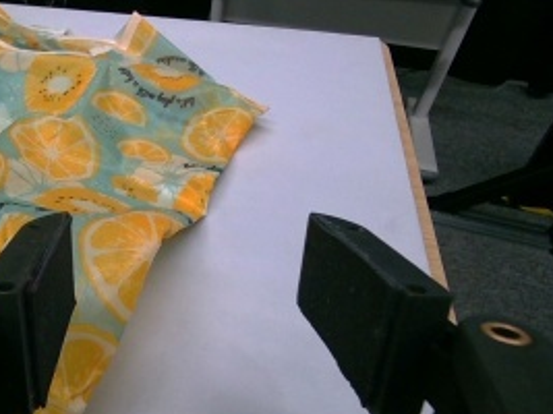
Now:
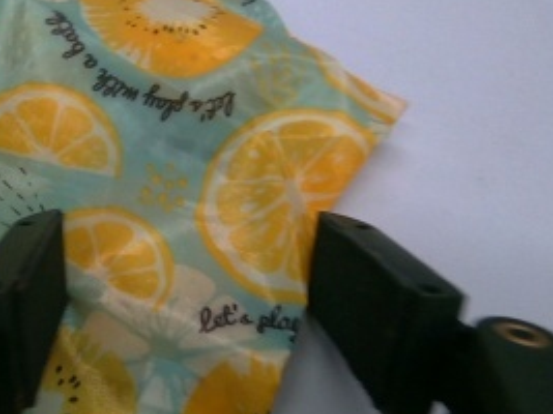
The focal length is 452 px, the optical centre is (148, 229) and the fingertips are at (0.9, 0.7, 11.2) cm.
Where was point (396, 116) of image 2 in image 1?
[264, 111]
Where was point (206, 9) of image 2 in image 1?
[181, 73]
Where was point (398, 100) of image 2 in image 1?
[265, 106]
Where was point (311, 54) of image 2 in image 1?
[225, 88]
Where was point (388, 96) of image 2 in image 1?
[258, 104]
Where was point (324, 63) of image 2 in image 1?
[230, 91]
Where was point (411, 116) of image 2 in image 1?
[271, 116]
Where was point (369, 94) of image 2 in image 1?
[252, 102]
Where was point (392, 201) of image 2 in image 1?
[265, 143]
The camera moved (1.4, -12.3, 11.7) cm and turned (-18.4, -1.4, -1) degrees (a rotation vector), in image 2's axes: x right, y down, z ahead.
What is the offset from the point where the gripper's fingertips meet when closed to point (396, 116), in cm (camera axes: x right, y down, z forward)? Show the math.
In image 1: (264, 111)
Lens distortion: small
With the camera's turn undone = (264, 111) rotated by (18.4, 1.4, 1) degrees = (299, -64)
Parallax in y = -64 - 116 = -180 px
Pixels from centre = -64 - 229 = -293 px
Depth = (focal length · move down - pixels from centre · move ahead) / parallax = (452 · (-12.3) - (-293) · 11.7) / (-180) = (-5559.6 - (-3428.1)) / (-180) = -2131.5 / (-180) = 11.8 cm
Right of the camera = (x - centre x) · depth / focal length = (396 - 148) · 11.8 / 452 = 6.5 cm
Down from the camera = (y - centre y) · depth / focal length = (116 - 229) · 11.8 / 452 = -3.0 cm
Offset = (right, down, depth) - fingertips = (6.5, -3.0, 11.8) - (0.9, 0.7, 11.2) = (5.6, -3.7, 0.6) cm
Would the fingertips close on that exact spot? no
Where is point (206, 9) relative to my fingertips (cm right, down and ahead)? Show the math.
In image 1: (181, 73)
Lens distortion: small
With the camera's turn undone = (181, 73) rotated by (18.4, 1.4, 1) degrees = (204, -117)
Parallax in y = -117 - 9 = -126 px
Pixels from centre = -117 - 229 = -346 px
Depth = (focal length · move down - pixels from centre · move ahead) / parallax = (452 · (-12.3) - (-346) · 11.7) / (-126) = (-5559.6 - (-4048.2)) / (-126) = -1511.4 / (-126) = 12.0 cm
Right of the camera = (x - centre x) · depth / focal length = (206 - 148) · 12.0 / 452 = 1.5 cm
Down from the camera = (y - centre y) · depth / focal length = (9 - 229) · 12.0 / 452 = -5.8 cm
Offset = (right, down, depth) - fingertips = (1.5, -5.8, 12.0) - (0.9, 0.7, 11.2) = (0.6, -6.5, 0.8) cm
Would the fingertips close on that exact spot? no
